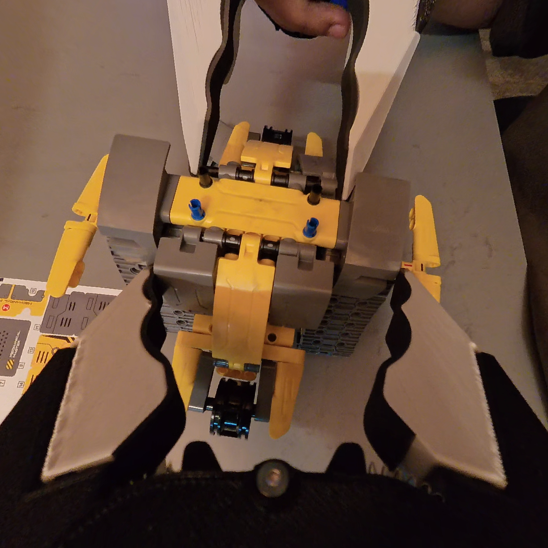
For pixel (153, 87) versus pixel (341, 323), closer to the camera is pixel (341, 323).
Pixel (237, 91) has a depth from the camera of 31.3 cm.
Ranking pixel (174, 85) and pixel (216, 106) by depth, the farther comes out as pixel (174, 85).
The estimated depth of pixel (392, 346) from the camera is 10.2 cm.
The segment joining pixel (237, 91) and pixel (341, 323) has a length of 27.1 cm.
From the viewpoint of this photo, pixel (505, 222) is 27.7 cm away.
